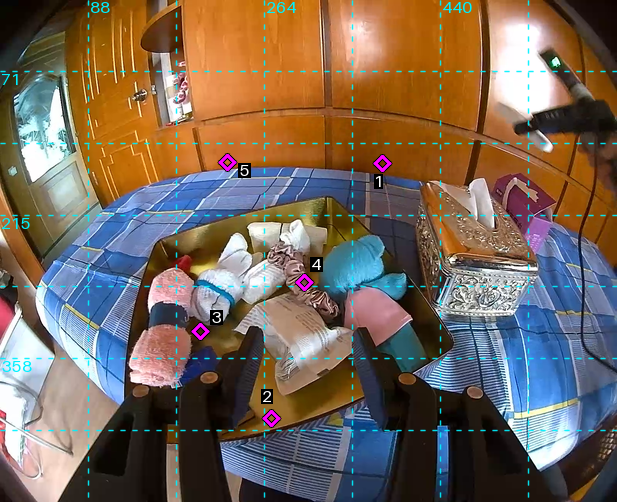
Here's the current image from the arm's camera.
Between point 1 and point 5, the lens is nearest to point 1.
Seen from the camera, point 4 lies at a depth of 23.0 cm.
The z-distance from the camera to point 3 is 23.4 cm.
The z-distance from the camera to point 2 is 17.5 cm.
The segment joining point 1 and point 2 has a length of 57.7 cm.
